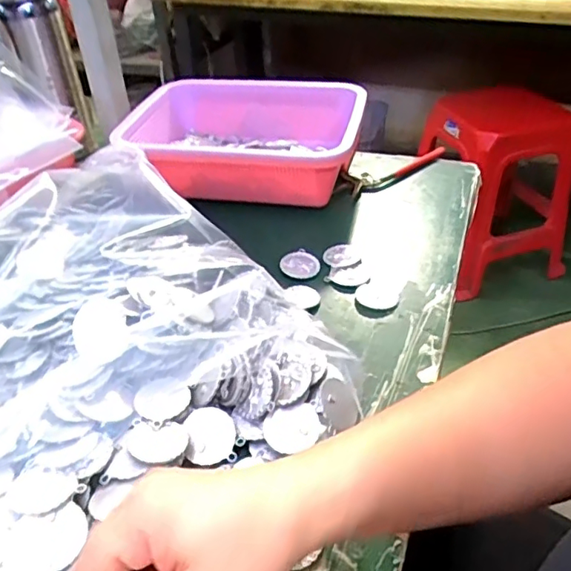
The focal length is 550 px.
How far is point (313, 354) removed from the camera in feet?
1.298

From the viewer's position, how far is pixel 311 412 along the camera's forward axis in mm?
374

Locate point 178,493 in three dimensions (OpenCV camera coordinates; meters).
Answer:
(-0.045, 0.087, 0.230)

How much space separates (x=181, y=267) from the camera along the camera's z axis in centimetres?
43.3

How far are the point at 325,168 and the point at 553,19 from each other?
2.897 ft

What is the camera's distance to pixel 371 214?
0.597 meters

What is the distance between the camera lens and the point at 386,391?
0.413m

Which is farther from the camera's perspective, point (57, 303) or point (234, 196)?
point (234, 196)

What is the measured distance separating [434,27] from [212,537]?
4.212ft

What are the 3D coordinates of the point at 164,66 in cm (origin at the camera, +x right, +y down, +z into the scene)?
(-38.8, -70.6, 177.1)

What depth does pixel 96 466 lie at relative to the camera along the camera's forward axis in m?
0.339

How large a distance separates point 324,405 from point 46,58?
0.545m

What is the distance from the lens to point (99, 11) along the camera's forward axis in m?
0.592

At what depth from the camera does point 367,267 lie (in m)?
0.523

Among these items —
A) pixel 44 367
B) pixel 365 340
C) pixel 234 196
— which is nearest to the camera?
pixel 44 367

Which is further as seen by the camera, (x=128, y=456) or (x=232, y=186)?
(x=232, y=186)

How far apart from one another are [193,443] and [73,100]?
51.6 cm

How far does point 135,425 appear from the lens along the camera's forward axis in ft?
1.189

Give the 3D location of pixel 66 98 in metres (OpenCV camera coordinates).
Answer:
(-0.275, -0.234, 0.689)

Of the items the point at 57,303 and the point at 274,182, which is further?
the point at 274,182

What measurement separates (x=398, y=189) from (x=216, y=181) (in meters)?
0.210

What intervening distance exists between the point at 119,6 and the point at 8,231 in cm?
140.8

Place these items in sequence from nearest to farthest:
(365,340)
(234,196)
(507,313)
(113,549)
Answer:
1. (113,549)
2. (365,340)
3. (234,196)
4. (507,313)
